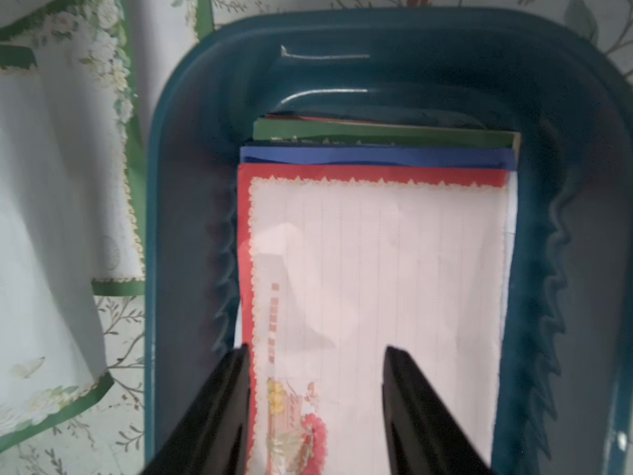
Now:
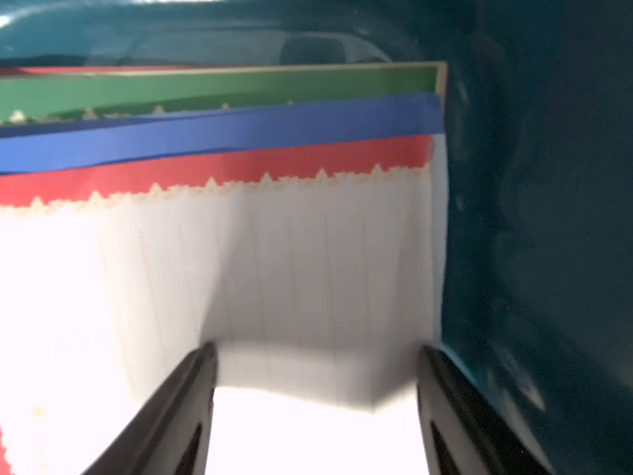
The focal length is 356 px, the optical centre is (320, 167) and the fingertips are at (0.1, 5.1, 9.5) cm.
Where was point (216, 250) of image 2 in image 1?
[378, 217]
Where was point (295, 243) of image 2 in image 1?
[422, 219]
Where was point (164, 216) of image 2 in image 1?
[354, 195]
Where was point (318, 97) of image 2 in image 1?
[441, 149]
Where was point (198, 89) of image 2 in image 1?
[380, 139]
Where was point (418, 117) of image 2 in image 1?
[501, 159]
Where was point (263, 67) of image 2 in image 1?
[413, 126]
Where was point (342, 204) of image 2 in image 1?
[451, 201]
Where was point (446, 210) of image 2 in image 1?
[515, 214]
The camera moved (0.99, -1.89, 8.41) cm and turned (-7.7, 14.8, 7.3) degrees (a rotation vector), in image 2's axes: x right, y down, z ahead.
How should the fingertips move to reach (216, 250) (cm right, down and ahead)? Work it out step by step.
Match in image 1: (378, 217)
Lens distortion: small
With the camera's turn undone = (378, 217) rotated by (7.7, -14.8, -7.3) degrees = (288, 167)
Shift in y = 167 - 250 = -83 px
Pixels from centre = 167 - 167 = 0 px
Depth = (focal length · move down - pixels from centre · move ahead) / shift = (356 · (-1.89) - 0 · 8.41) / (-83) = (-672.84 - 0) / (-83) = -672.84 / (-83) = 8.1 cm
Right of the camera = (x - centre x) · depth / focal length = (216 - 320) · 8.1 / 356 = -2.4 cm
Down from the camera = (y - centre y) · depth / focal length = (250 - 167) · 8.1 / 356 = 1.9 cm
Offset = (right, down, depth) - fingertips = (-2.4, 1.9, 8.1) - (0.1, 5.1, 9.5) = (-2.5, -3.2, -1.4) cm
If I closed now, would that point be between the fingertips? no
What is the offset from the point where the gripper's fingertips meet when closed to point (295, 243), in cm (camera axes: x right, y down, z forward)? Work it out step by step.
Match in image 1: (422, 219)
Lens distortion: small
With the camera's turn undone = (422, 219) rotated by (7.7, -14.8, -7.3) degrees = (330, 163)
Shift in y = 163 - 243 = -80 px
Pixels from centre = 163 - 167 = -4 px
Depth = (focal length · move down - pixels from centre · move ahead) / shift = (356 · (-1.89) - (-4) · 8.41) / (-80) = (-672.84 - (-33.64)) / (-80) = -639.2 / (-80) = 8.0 cm
Right of the camera = (x - centre x) · depth / focal length = (295 - 320) · 8.0 / 356 = -0.6 cm
Down from the camera = (y - centre y) · depth / focal length = (243 - 167) · 8.0 / 356 = 1.7 cm
Offset = (right, down, depth) - fingertips = (-0.6, 1.7, 8.0) - (0.1, 5.1, 9.5) = (-0.7, -3.4, -1.5) cm
If I closed now, would that point be between the fingertips? no
